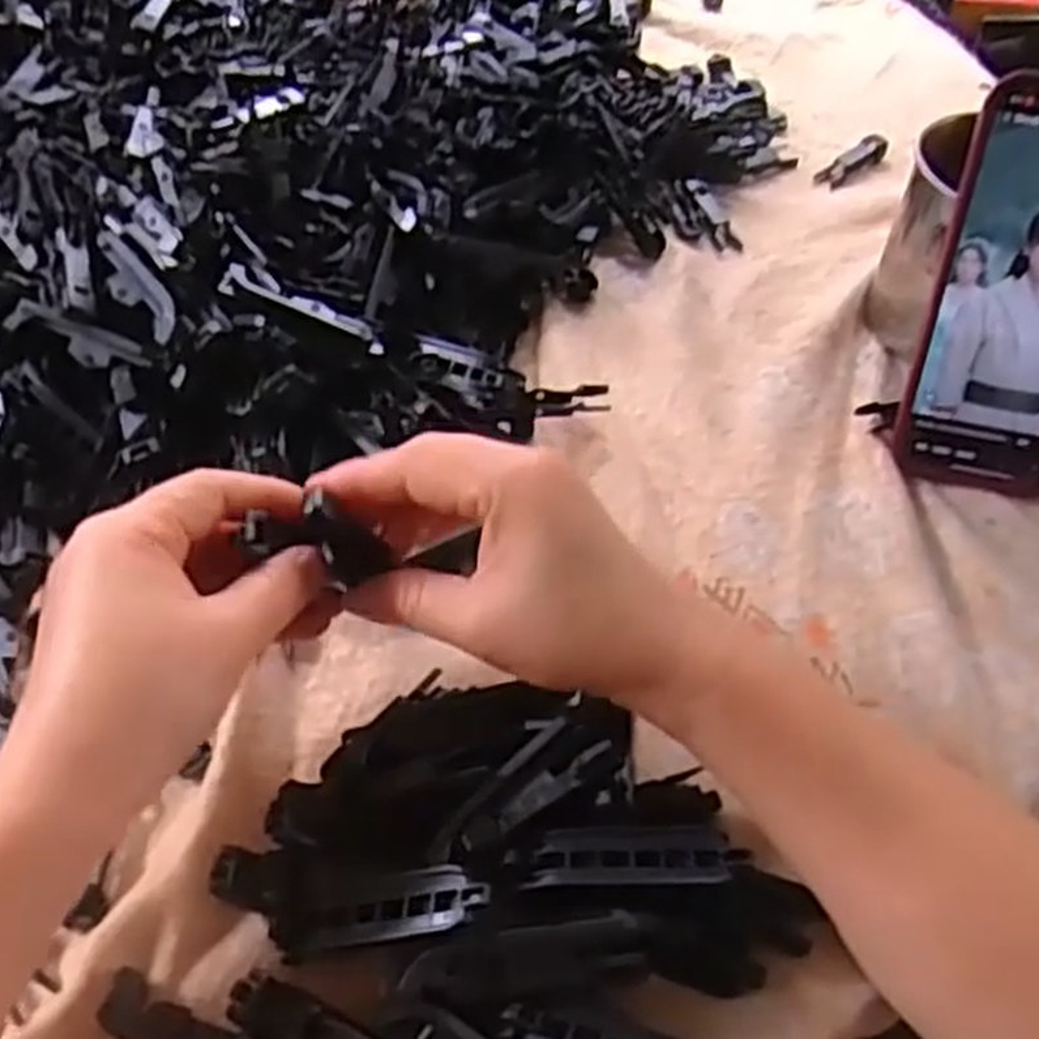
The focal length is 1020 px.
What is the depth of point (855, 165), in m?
0.569
